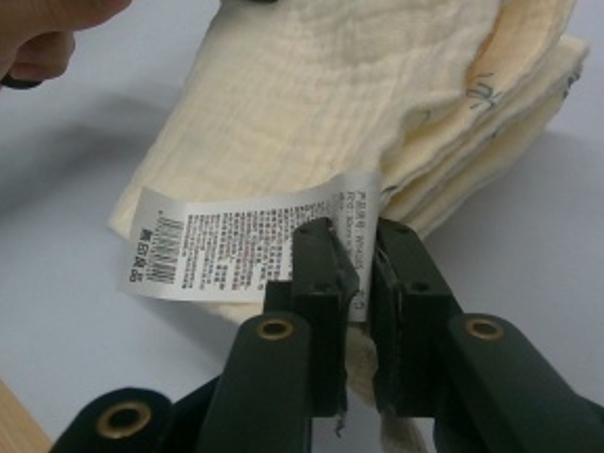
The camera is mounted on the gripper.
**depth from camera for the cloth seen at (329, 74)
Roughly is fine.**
6in from the camera.

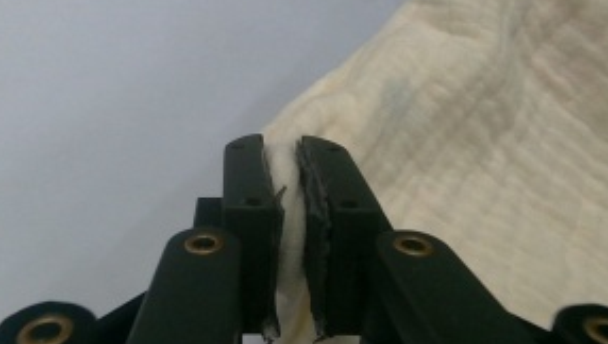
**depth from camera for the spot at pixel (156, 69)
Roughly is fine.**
8in from the camera.

